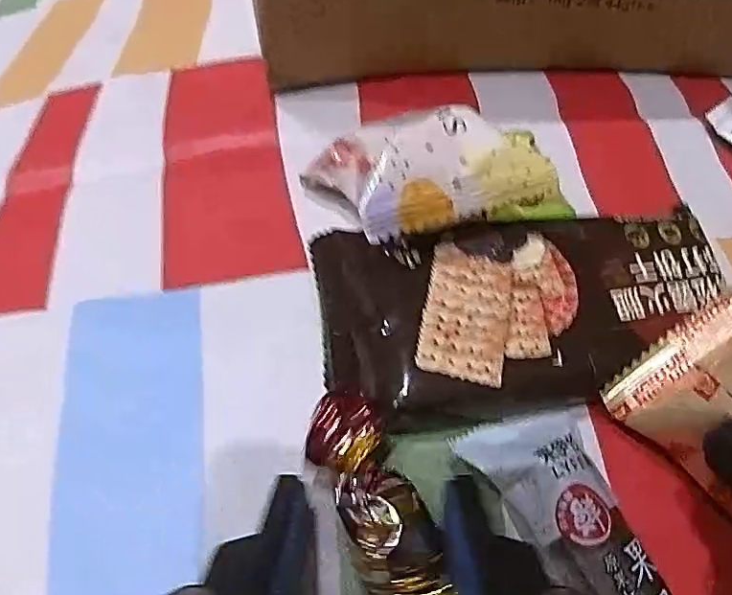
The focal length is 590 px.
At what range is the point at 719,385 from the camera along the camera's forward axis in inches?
4.38

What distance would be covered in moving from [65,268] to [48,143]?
70mm

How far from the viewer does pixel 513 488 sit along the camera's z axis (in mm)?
116

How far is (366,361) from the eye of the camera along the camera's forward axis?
135 millimetres

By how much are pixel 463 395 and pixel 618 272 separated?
0.06 m

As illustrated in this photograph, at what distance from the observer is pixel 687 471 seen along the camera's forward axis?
12.4 cm

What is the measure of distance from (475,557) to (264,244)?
109mm

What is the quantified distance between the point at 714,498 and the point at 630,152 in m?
0.13

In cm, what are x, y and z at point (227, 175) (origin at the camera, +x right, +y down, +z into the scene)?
(-4.5, -4.0, 18.6)

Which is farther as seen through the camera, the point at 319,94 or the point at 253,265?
the point at 319,94

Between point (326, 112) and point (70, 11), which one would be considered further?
point (70, 11)

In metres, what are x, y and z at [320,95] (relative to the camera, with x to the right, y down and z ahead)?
(-0.017, -0.075, 0.210)

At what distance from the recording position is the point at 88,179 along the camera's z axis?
0.19 metres

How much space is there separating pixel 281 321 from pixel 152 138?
95 millimetres

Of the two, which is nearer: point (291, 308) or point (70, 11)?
point (291, 308)

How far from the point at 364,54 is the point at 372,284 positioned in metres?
0.10

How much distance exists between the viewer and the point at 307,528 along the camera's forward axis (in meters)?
0.11

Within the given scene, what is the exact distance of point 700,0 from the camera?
0.20 metres

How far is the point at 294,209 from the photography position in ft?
0.58

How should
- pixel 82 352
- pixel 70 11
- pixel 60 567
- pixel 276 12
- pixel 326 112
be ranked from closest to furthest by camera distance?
pixel 60 567 → pixel 82 352 → pixel 276 12 → pixel 326 112 → pixel 70 11

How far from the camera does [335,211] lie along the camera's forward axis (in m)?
0.18

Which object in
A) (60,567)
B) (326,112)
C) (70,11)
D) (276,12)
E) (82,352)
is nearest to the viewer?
(60,567)

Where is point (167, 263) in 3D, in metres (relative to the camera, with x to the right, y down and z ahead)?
(-0.058, -0.011, 0.165)
